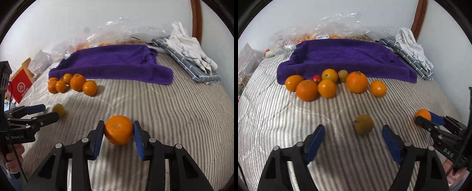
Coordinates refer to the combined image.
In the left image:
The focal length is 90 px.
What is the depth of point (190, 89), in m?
0.172
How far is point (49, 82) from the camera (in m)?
0.227
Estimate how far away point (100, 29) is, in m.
0.393
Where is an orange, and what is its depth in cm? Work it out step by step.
Pixel: (119, 129)
Edge pixels: (104, 130), (133, 130)
Size in the image = 133 - 104 = 29 px
Physical size: about 3.4 cm
Distance from the camera = focal length * physical size / size in the image = 90 * 3.4 / 29 = 10.6 cm
